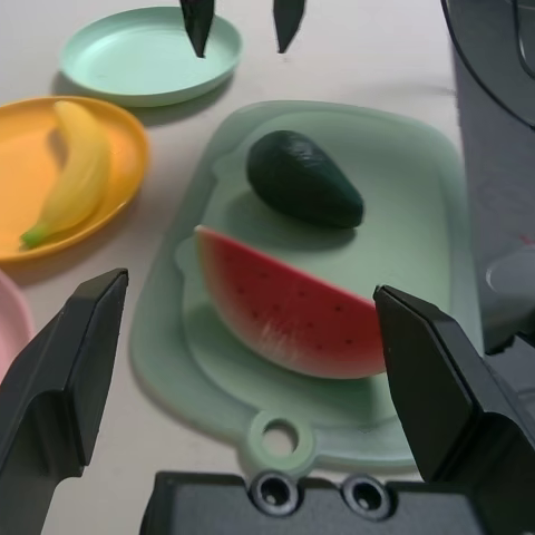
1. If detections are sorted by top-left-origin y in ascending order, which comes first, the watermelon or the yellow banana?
The yellow banana.
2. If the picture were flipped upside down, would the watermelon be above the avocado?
Yes.
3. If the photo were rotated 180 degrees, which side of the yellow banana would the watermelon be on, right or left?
Left.
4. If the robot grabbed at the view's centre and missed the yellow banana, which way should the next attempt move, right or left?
Left.
